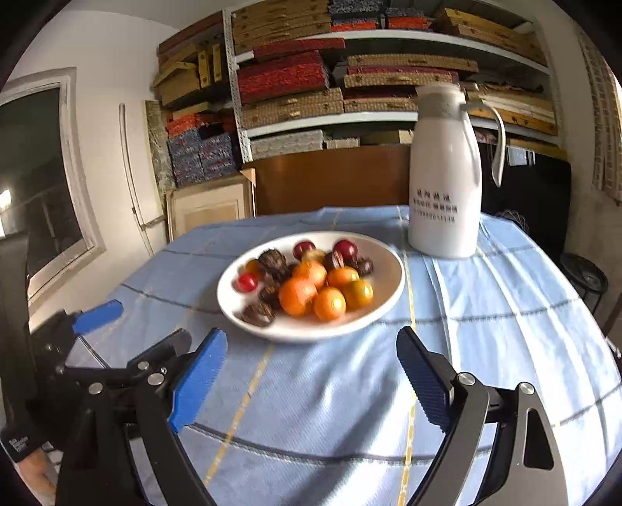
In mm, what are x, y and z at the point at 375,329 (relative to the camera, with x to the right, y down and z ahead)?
(71, 73, 259)

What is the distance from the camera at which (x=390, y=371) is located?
0.676ft

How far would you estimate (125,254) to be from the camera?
107.7 cm

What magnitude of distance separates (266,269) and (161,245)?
1.385 m

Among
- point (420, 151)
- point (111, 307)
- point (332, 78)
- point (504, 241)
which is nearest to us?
point (111, 307)

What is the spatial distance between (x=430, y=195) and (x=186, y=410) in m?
0.392

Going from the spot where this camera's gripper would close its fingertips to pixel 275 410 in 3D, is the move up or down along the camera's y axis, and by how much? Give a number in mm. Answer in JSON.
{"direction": "down", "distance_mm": 95}

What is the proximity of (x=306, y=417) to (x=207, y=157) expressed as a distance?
4.936 ft

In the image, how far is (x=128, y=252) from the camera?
1.095 meters

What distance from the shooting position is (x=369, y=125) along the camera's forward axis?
1071mm

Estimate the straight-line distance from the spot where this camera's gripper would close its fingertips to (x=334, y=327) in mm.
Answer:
139

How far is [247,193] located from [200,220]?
1.150ft

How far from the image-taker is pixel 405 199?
1072 millimetres

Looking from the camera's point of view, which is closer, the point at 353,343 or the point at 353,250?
the point at 353,343

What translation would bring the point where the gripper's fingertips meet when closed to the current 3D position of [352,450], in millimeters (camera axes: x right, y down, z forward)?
(30, 108, 15)

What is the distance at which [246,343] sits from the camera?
0.265 m

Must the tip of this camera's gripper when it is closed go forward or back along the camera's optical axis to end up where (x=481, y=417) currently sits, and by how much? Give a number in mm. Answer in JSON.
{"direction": "back", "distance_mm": 81}

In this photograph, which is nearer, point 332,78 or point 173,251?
point 173,251

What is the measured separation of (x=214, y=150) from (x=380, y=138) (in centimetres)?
96.4

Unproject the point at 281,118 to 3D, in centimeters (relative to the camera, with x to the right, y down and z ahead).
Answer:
(-15.9, -73.2, 103.1)

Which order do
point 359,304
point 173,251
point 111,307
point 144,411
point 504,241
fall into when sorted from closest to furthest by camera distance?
point 144,411, point 111,307, point 359,304, point 504,241, point 173,251

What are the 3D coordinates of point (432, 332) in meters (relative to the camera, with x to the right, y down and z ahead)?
(0.135, 0.076, 0.239)

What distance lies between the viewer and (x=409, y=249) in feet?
1.350

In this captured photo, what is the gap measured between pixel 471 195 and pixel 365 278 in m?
0.223

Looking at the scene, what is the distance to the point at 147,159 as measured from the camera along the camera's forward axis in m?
1.130

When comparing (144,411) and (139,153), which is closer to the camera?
(144,411)

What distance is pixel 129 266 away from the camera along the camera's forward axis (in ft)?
3.628
